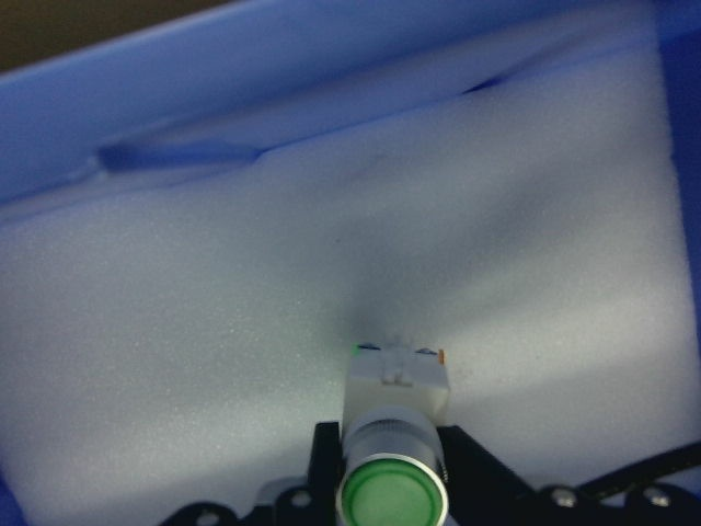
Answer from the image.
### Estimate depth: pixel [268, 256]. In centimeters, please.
Around 20.1 centimeters.

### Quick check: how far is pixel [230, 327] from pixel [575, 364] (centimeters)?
Around 14.3 centimeters.

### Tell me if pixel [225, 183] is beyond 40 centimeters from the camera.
No.

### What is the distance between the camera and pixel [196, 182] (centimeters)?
Around 19.4 centimeters.

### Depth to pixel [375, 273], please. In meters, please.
Around 0.202 meters.

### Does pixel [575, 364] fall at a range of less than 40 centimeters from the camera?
Yes.

